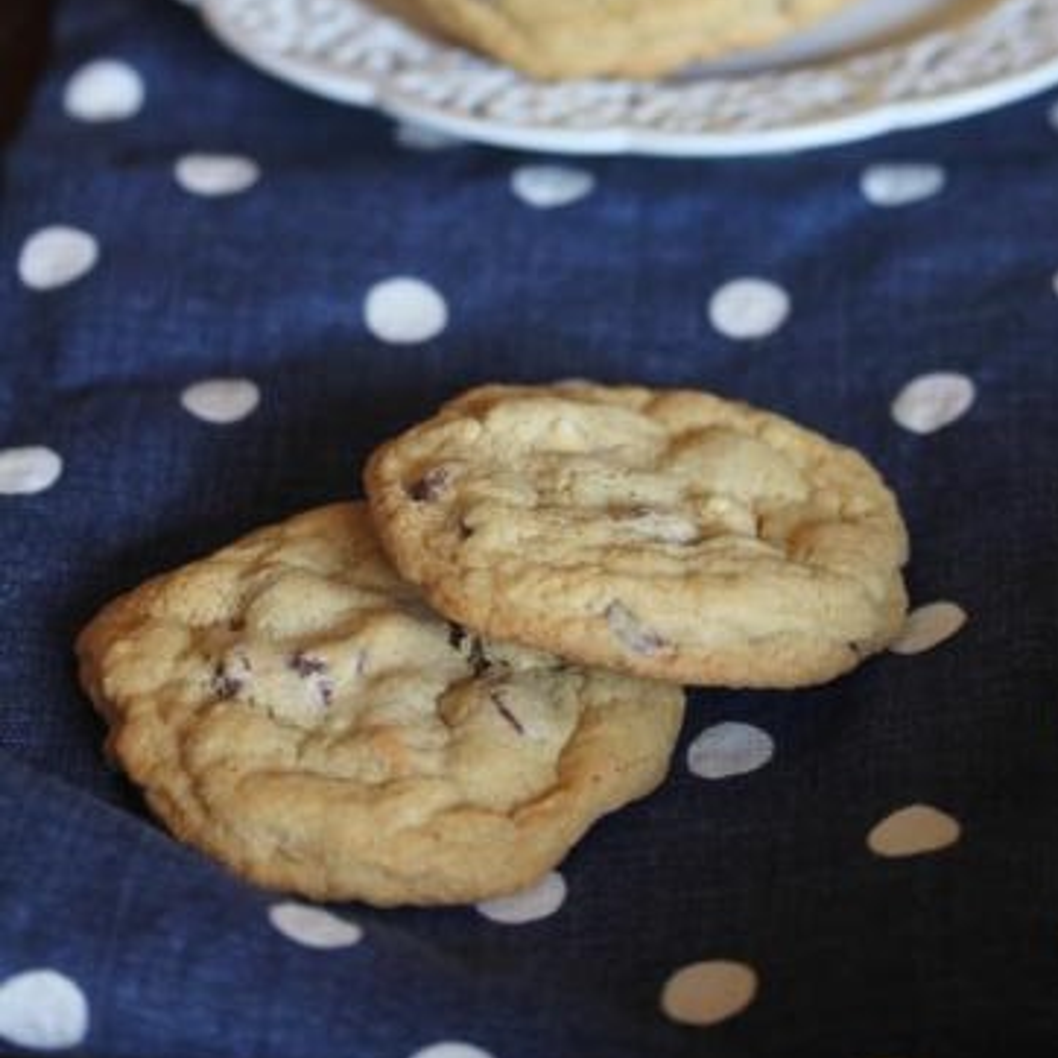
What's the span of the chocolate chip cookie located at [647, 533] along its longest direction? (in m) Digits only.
0.080
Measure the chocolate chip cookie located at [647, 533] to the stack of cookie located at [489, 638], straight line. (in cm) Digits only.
2.9
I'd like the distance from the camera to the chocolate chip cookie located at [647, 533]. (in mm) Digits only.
612
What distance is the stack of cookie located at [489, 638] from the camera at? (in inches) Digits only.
23.6
